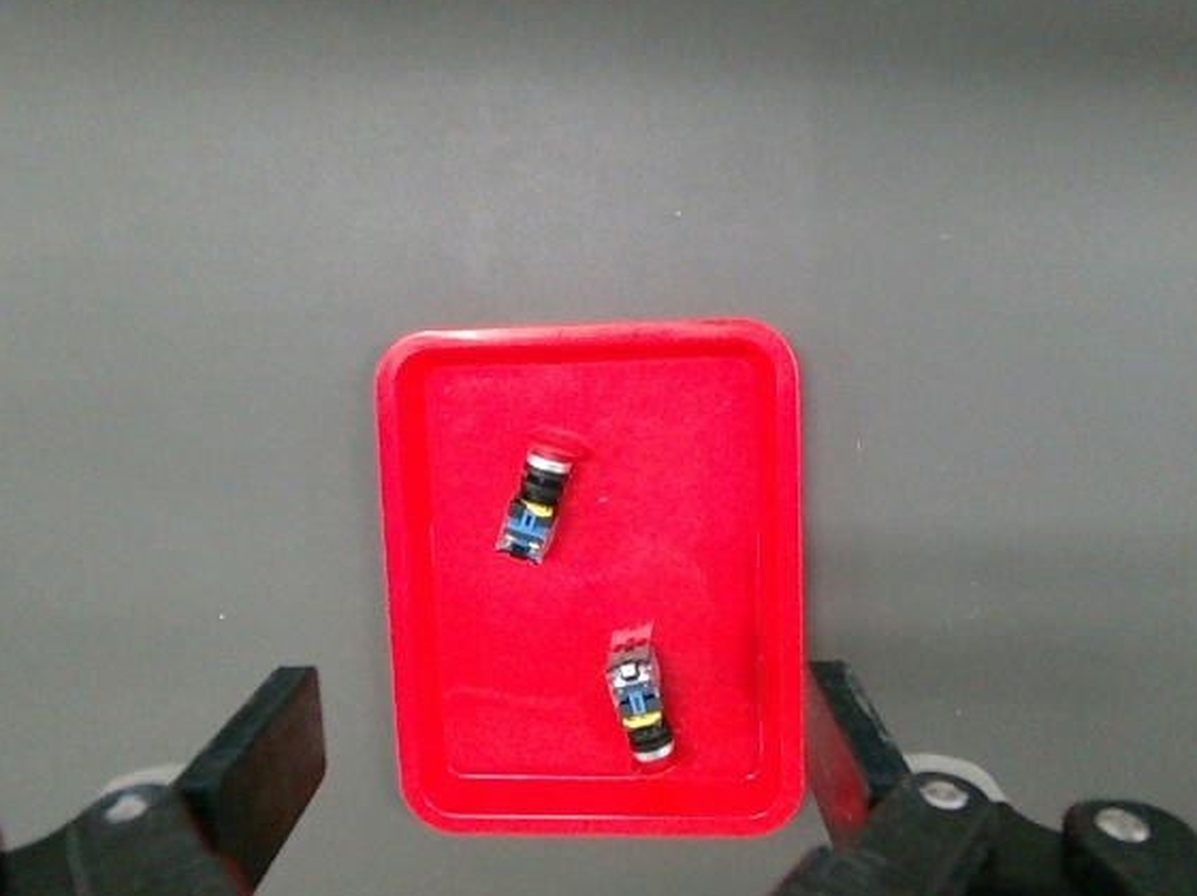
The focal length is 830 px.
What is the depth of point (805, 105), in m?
0.52
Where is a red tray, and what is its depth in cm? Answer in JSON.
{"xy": [677, 540], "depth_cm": 54.4}
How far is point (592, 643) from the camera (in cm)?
55.4
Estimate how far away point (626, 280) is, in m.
0.54
